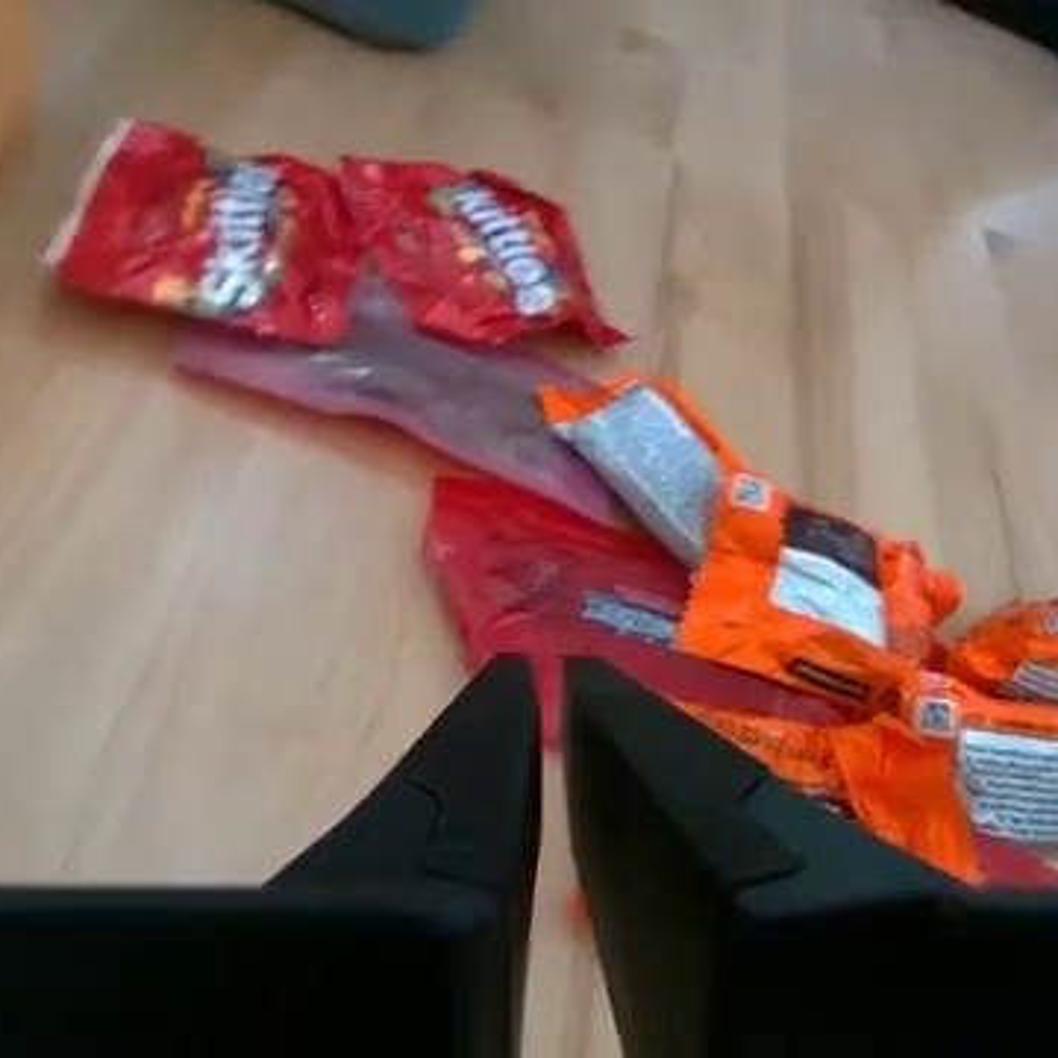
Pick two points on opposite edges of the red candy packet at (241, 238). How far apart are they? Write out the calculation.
Real size ≈ 7.1 cm
Opposite edges: (77, 197), (357, 267)
Size in the image = √((357 - 77)² + (267 - 197)²) = 289 px
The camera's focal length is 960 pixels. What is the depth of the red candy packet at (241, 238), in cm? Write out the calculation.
Distance = focal length · real size / size in the image = 960 · 7.1 / 289 = 23.6 cm
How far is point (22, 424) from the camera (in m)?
0.204
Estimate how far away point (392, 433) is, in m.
0.234
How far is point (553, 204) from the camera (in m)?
0.292
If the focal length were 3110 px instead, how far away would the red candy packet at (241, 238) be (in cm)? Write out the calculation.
Distance = focal length · real size / size in the image = 3110 · 7.1 / 289 = 76.4 cm
